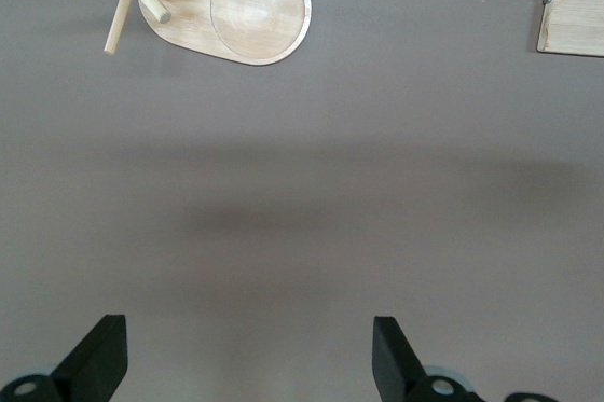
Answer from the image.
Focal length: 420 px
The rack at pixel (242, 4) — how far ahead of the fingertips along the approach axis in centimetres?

38.1

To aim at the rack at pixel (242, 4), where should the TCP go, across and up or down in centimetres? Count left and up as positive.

+3.6, +23.2

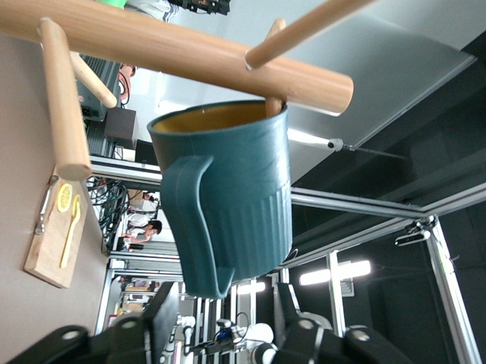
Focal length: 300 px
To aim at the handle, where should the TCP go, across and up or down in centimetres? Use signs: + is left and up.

+1.5, +5.0

